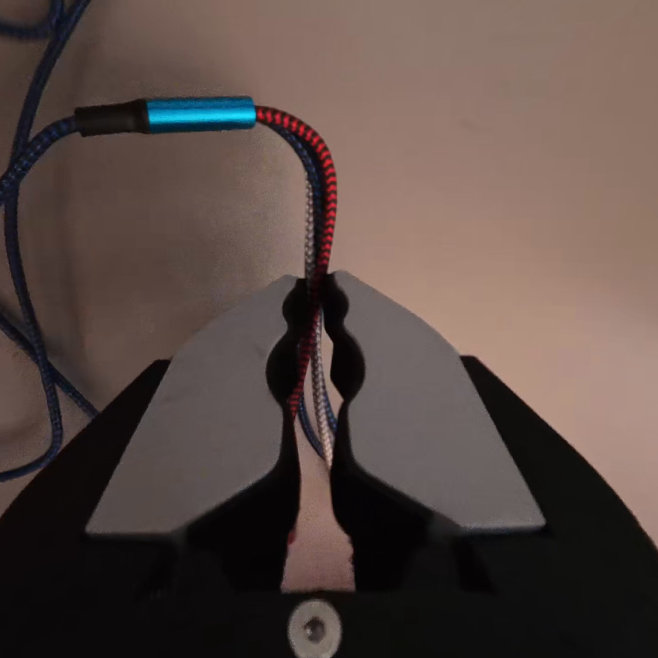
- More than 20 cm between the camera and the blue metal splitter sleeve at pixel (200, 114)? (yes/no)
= no
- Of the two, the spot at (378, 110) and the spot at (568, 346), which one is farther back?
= spot at (568, 346)
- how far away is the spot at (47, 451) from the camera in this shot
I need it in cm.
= 17.8
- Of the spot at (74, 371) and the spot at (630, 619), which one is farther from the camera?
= spot at (74, 371)
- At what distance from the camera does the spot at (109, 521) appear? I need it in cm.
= 6.6
